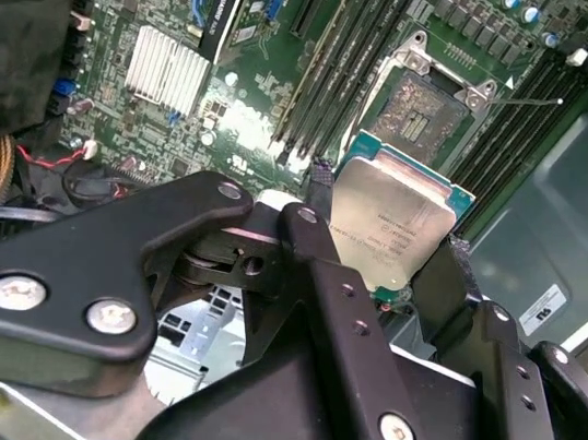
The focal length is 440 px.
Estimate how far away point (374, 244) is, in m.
0.15
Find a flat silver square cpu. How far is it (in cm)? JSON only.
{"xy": [389, 230], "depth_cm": 14.6}
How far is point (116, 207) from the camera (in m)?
0.08
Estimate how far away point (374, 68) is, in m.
0.28
